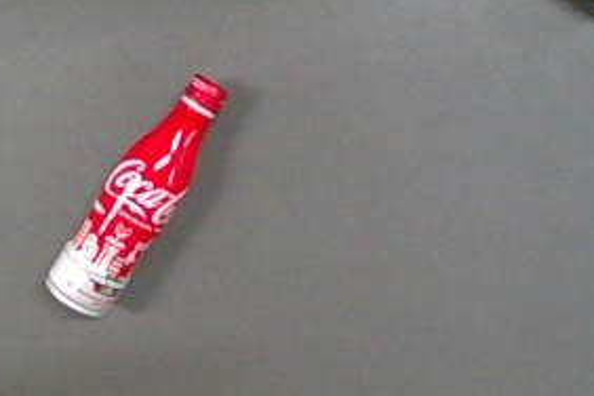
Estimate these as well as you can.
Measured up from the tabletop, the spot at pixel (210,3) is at 0.0 cm.
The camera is 61.0 cm above the tabletop.
